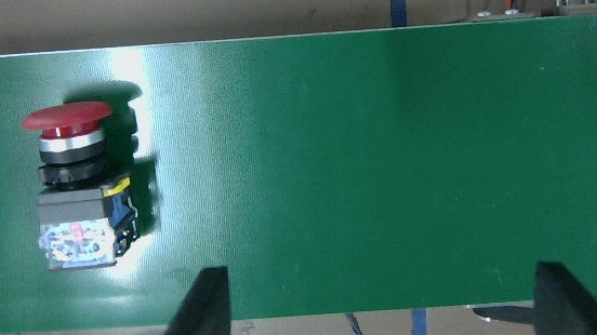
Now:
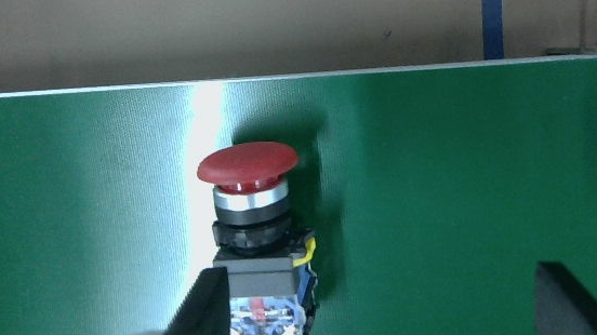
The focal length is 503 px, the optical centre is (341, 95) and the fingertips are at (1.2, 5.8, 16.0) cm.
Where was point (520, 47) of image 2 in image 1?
[420, 22]
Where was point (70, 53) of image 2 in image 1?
[20, 24]
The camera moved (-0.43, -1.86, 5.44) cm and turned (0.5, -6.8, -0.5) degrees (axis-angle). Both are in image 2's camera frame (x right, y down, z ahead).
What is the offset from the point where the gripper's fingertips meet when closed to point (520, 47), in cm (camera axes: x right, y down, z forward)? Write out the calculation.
In image 1: (420, 22)
Lens distortion: small
With the camera's turn undone = (420, 22) rotated by (-0.5, 6.8, 0.5) degrees = (483, 26)
Disparity in x = 483 - 520 = -37 px
Pixels from centre = 483 - 341 = 142 px
Depth = (focal length * move right - pixels from centre * move ahead) / disparity = (503 * (-0.43) - 142 * 5.44) / (-37) = (-216.29 - 772.48) / (-37) = -988.77 / (-37) = 26.7 cm
Right of the camera = (x - centre x) * depth / focal length = (520 - 341) * 26.7 / 503 = 9.5 cm
Down from the camera = (y - centre y) * depth / focal length = (47 - 95) * 26.7 / 503 = -2.5 cm
From the fingertips = (right, down, depth) - fingertips = (9.5, -2.5, 26.7) - (1.2, 5.8, 16.0) = (8.3, -8.3, 10.7) cm
Would the fingertips close on that exact spot? no
